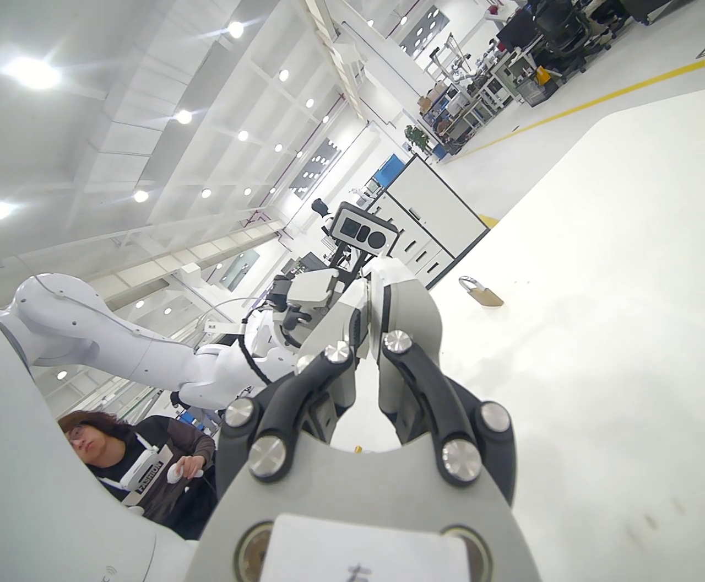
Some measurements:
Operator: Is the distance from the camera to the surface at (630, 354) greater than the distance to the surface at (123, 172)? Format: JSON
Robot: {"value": false}
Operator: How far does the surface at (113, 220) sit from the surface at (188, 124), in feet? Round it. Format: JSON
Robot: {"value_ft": 6}
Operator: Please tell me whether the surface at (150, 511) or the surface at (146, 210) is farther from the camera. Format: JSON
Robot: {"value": "surface at (146, 210)"}
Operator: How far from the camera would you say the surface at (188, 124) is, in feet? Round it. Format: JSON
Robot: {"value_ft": 11}
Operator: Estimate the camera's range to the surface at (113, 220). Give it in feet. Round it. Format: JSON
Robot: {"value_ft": 11}
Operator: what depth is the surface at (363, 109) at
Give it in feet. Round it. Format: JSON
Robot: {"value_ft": 19}
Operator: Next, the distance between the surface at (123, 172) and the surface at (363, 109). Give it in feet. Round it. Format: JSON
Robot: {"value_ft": 15}
